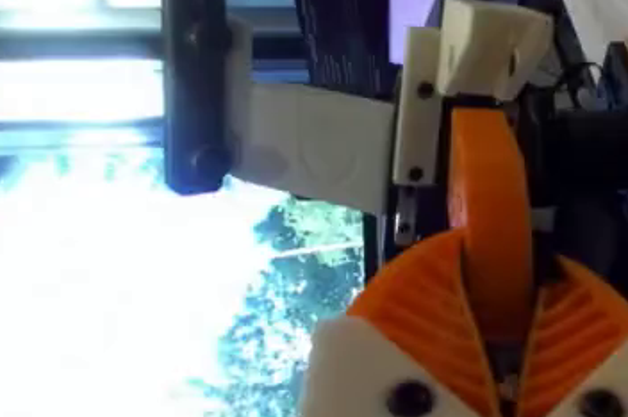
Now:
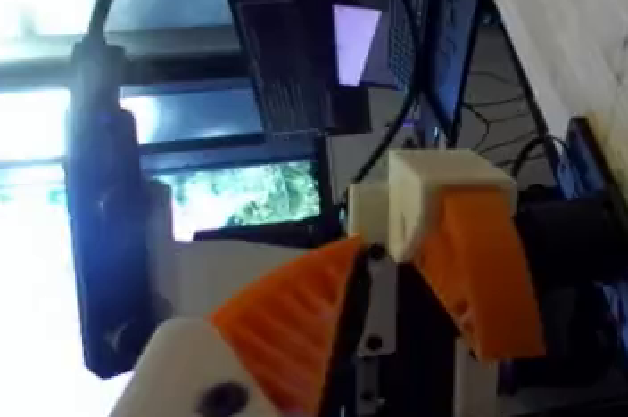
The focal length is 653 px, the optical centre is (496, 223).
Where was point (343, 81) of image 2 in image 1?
[393, 59]
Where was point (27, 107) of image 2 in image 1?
[97, 74]
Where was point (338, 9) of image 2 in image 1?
out of view
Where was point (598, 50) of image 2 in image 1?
out of view
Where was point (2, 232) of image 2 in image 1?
[65, 191]
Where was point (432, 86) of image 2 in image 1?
hidden
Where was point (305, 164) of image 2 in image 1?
hidden
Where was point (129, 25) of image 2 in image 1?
hidden
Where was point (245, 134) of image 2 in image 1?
hidden
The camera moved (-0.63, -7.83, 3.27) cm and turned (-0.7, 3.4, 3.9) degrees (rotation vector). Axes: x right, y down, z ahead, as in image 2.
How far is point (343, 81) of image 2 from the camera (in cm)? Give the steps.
In image 1: (393, 59)
Lens distortion: small
Corrected for the turn = (393, 59) rotated by (0.7, -3.4, -3.9) degrees = (341, 57)
Parallax in y = 57 - 81 = -24 px
Pixels from centre = 57 - 223 = -166 px
Depth = (focal length * move down - pixels from centre * move ahead) / parallax = (653 * (-7.83) - (-166) * 3.27) / (-24) = (-5112.99 - (-542.82)) / (-24) = -4570.17 / (-24) = 190.4 cm
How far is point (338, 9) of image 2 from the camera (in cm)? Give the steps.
In image 1: out of view, so can't triangulate
Depth by eye ~ 177.4 cm
